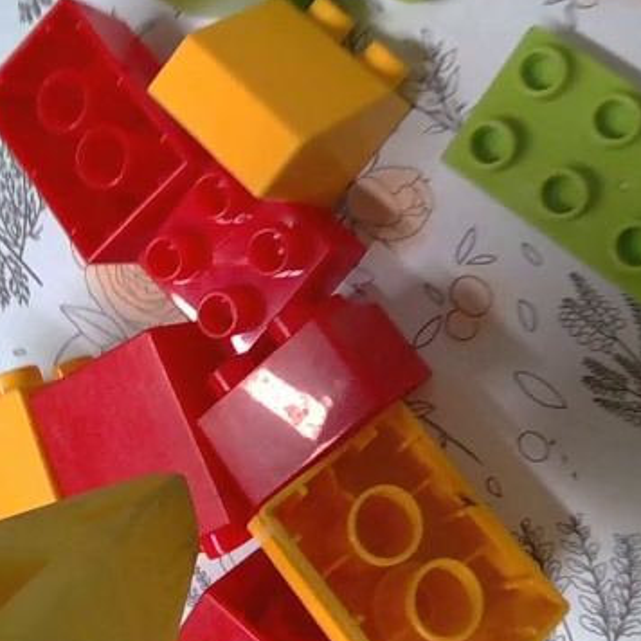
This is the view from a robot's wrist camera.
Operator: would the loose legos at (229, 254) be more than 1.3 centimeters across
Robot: yes
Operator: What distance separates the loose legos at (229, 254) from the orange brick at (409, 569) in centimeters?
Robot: around 6.6 centimeters
